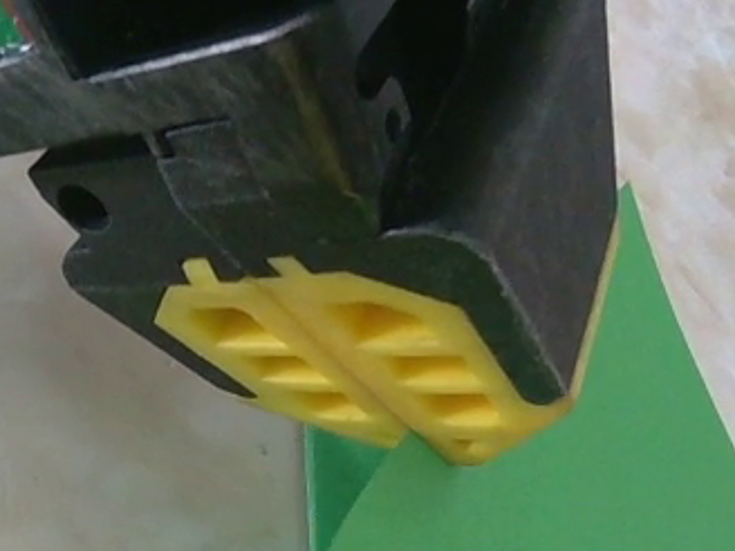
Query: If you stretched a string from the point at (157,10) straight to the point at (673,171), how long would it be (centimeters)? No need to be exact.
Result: Roughly 28cm in a straight line.
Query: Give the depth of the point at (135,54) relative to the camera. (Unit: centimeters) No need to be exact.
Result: Roughly 7cm.
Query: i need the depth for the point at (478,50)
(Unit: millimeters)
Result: It's about 96mm away.
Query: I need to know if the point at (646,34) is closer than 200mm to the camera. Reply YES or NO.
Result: NO.
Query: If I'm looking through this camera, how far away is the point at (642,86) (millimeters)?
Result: Looks like 353mm.
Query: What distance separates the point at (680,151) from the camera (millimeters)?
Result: About 340mm.
